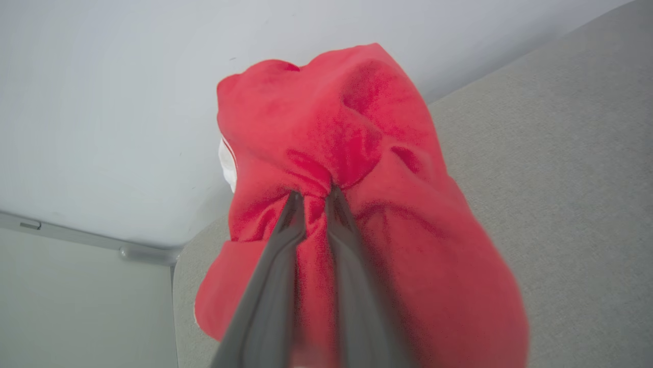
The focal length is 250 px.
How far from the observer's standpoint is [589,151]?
1.080 ft

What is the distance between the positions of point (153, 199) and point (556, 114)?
81.5 centimetres

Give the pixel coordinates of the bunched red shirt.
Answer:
[367, 133]

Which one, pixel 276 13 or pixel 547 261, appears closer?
pixel 547 261

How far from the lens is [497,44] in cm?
59.0

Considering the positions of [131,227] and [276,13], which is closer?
[276,13]

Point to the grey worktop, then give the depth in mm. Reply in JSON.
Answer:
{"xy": [561, 179], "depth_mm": 322}

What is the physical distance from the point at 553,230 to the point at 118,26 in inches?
24.36

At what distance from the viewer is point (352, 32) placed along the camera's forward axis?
17.35 inches

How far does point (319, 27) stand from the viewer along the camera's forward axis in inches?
16.27

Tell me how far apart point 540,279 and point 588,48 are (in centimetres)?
44.2

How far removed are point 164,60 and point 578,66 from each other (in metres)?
0.682

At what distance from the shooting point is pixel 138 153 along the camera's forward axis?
48.1cm

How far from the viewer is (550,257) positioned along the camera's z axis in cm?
28.6

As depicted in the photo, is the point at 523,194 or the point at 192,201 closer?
the point at 523,194

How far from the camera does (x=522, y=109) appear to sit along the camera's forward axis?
15.40 inches

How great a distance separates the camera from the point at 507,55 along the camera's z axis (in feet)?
2.083

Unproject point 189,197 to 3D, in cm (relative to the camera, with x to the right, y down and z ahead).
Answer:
(-34.9, 5.5, 64.0)

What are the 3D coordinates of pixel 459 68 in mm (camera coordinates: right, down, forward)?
(334, -266, 609)
